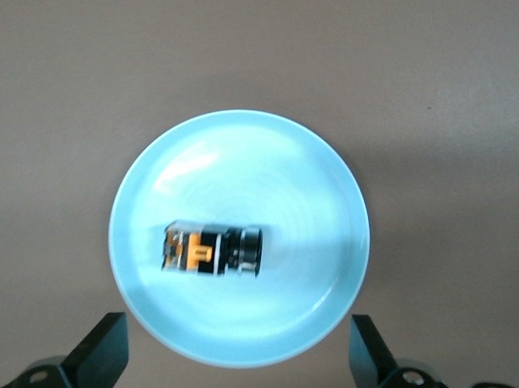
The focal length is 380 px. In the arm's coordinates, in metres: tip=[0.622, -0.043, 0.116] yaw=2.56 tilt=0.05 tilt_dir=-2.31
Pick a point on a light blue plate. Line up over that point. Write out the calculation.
Light blue plate: at (236, 168)
Going straight down, the gripper lands at: (246, 276)
Error right in the picture ≈ -0.006 m
Error up in the picture ≈ 0.075 m
Picture right, in the arm's axes = (cos(yaw), sin(yaw)) = (cos(2.56), sin(2.56)) = (-0.836, 0.549)
Picture up, in the arm's axes = (-sin(yaw), cos(yaw)) = (-0.549, -0.836)
Move = error right * picture right + error up * picture up = -0.006 * (-0.836, 0.549) + 0.075 * (-0.549, -0.836) = (-0.036, -0.066) m
Goal = tip + move = (0.622, -0.043) + (-0.036, -0.066) = (0.586, -0.109) m
Distance to move = sqrt((-0.036)^2 + (-0.066)^2) = 0.075 m
Lined up to begin with (within 0.02 m)? 0.075 >= 0.02, so no
